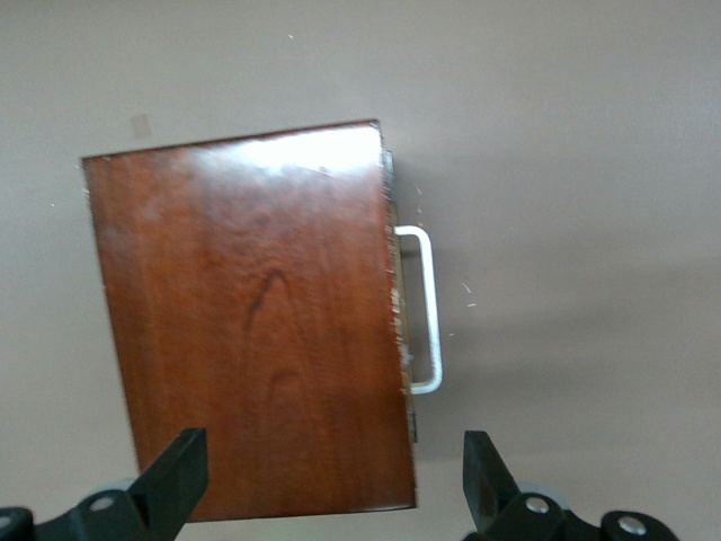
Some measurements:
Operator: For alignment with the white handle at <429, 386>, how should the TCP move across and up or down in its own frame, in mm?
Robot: right: 96 and down: 119
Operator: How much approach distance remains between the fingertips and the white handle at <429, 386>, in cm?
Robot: 40
